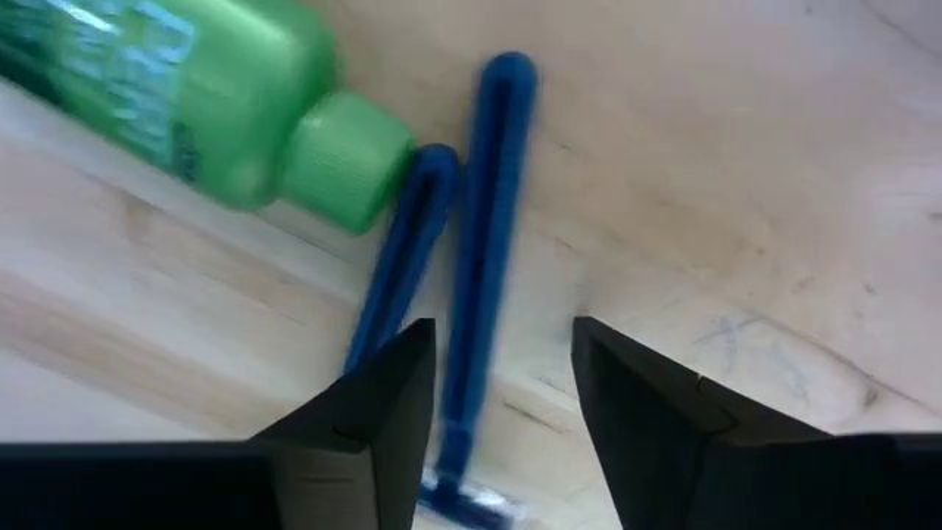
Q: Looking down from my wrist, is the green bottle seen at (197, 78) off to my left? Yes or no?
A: yes
